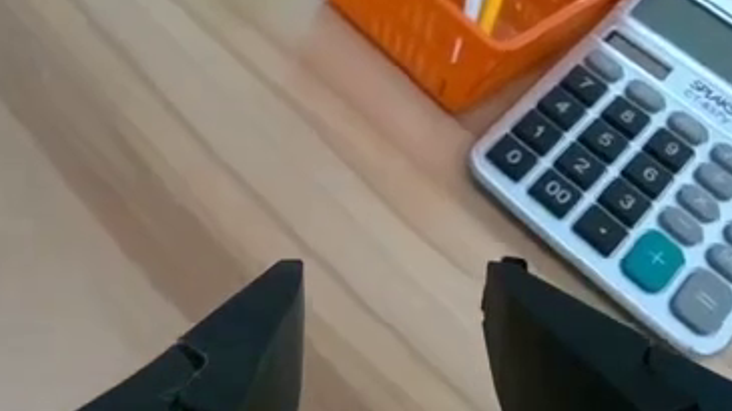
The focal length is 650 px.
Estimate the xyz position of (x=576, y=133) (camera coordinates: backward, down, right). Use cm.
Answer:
(-27.0, -3.0, 8.6)

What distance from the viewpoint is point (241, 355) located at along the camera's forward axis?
7.2 cm

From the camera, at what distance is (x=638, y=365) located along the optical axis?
0.235 ft

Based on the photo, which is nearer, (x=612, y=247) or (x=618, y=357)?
(x=618, y=357)

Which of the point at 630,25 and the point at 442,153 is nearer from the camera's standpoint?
the point at 442,153

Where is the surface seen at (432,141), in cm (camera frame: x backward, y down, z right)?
(-27.6, -2.7, 2.8)

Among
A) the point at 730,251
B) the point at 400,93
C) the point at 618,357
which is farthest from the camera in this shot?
the point at 400,93

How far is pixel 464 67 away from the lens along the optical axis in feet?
0.833

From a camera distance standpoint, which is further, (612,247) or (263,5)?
(263,5)

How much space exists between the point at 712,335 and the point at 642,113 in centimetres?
9.3

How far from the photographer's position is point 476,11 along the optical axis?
0.941 ft

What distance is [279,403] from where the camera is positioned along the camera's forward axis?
8.4cm

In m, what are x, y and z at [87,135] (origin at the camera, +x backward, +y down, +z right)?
(-0.242, -0.027, -0.106)

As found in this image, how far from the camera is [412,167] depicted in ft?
0.876

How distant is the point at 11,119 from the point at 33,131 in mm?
10

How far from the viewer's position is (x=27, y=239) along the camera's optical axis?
0.217m

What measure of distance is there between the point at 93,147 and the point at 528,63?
18.4 centimetres

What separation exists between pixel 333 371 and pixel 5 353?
0.336 ft

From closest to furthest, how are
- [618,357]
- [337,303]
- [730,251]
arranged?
[618,357] → [337,303] → [730,251]

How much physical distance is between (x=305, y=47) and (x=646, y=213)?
0.517ft

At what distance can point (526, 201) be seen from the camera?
25.5 cm

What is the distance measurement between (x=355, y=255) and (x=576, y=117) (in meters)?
0.110

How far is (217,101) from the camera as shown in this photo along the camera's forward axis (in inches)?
10.38
